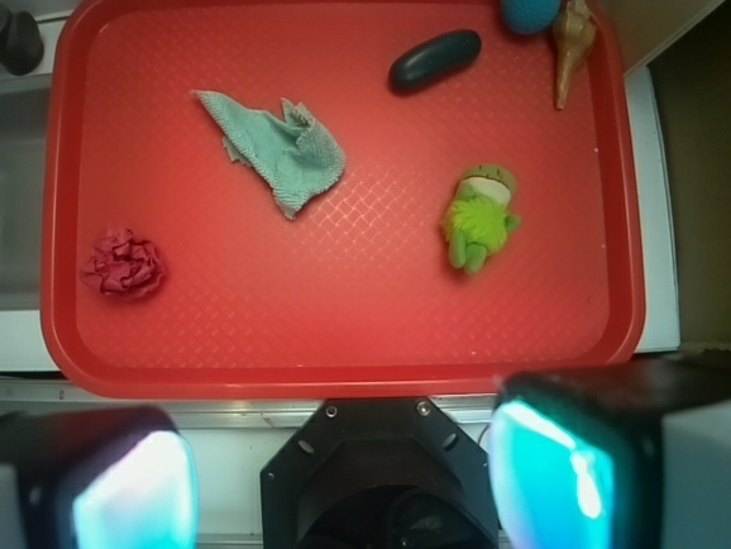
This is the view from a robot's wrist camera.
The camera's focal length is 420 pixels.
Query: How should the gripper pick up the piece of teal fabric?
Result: Pinch a raised fold of the cloth and lift it gently, since it is soft and floppy.
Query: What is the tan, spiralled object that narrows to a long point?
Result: It is a seashell.
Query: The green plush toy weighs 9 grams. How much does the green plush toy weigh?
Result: The green plush toy weighs 9 grams.
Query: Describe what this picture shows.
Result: A red tray seen from above holds a teal cloth, a crumpled pinkish-red ball, a green plush toy, a dark oblong object, a seashell and part of a blue ball, with gripper parts along the bottom edge.
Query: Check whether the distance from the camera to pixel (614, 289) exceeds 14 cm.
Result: yes
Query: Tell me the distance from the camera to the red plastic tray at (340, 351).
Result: 27.6 cm
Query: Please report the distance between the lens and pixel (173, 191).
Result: 27.8 cm
